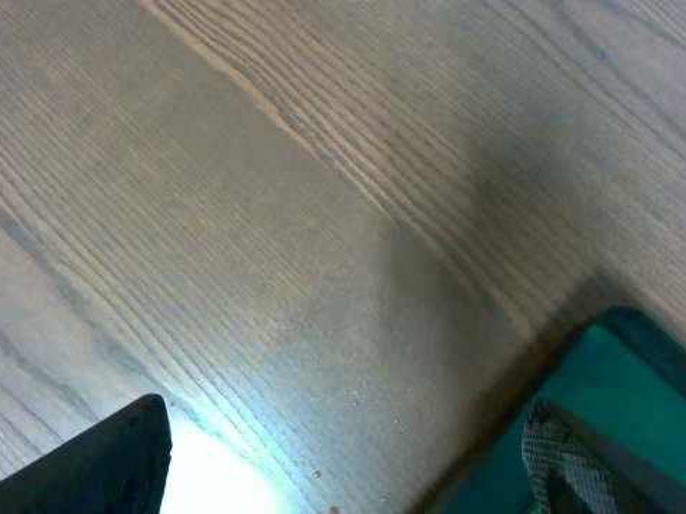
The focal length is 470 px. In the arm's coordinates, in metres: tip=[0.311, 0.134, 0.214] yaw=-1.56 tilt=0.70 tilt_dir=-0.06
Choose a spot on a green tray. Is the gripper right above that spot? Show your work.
Green tray: pixel (666, 414)
Spot straight below the gripper: (324, 387)
Error right in the picture ≈ 0.232 m
Error up in the picture ≈ -0.016 m
Picture right, in the arm's axes = (cos(yaw), sin(yaw)) = (cos(-1.56), sin(-1.56)) = (0.011, -1.000)
Picture up, in the arm's axes = (-sin(yaw), cos(yaw)) = (1.000, 0.011)
Move = error right * picture right + error up * picture up = 0.232 * (0.011, -1.000) + (-0.016) * (1.000, 0.011) = (-0.013, -0.232) m
New position = tip + move = (0.311, 0.134) + (-0.013, -0.232) = (0.298, -0.098) m
Distance to move = sqrt((-0.013)^2 + (-0.232)^2) = 0.232 m
Lined up (within 0.02 m)? 0.232 >= 0.02, so no
